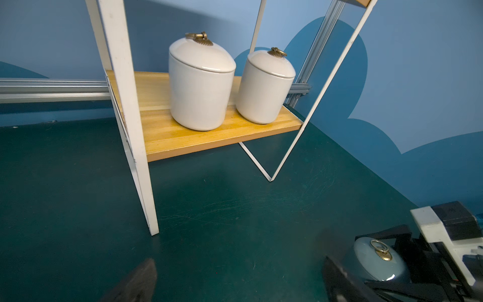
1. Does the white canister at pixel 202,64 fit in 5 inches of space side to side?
yes
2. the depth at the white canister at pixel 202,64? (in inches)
6.6 inches
